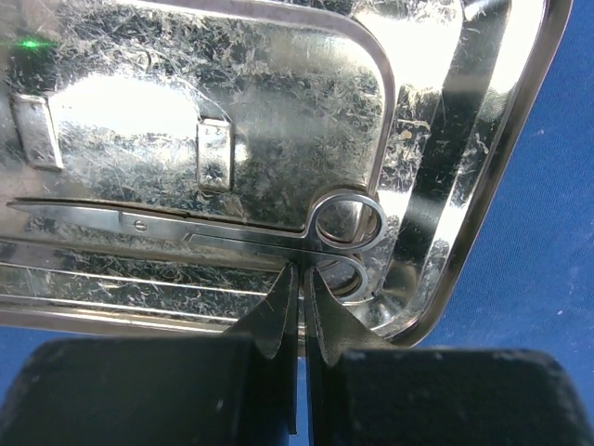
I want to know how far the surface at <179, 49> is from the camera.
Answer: About 10.9cm
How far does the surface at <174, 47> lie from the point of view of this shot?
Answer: About 10.9cm
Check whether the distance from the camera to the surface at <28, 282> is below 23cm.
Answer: Yes
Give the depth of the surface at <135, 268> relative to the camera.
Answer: About 15.1cm
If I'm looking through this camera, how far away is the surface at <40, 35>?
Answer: About 10.7cm
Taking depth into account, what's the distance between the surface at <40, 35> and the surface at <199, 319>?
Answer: About 11.5cm
